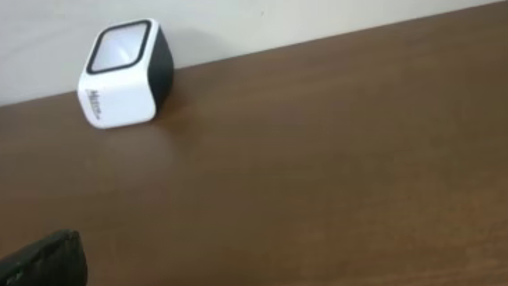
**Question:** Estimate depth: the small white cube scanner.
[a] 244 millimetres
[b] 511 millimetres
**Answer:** [b] 511 millimetres

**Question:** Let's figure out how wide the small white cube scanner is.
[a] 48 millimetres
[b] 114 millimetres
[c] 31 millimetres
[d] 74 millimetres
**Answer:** [b] 114 millimetres

